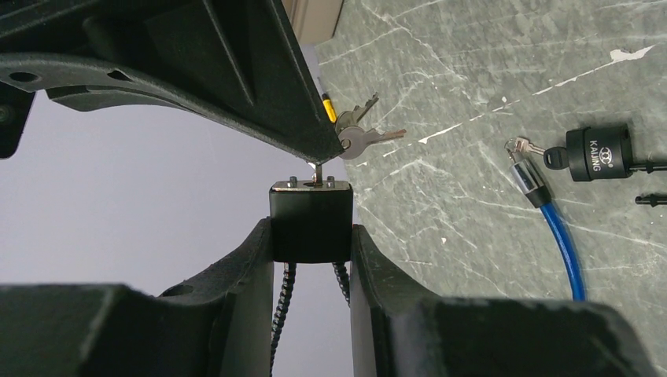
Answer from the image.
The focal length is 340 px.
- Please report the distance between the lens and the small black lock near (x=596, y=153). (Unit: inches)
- 13.4in
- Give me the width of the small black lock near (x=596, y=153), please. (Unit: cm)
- 5.6cm
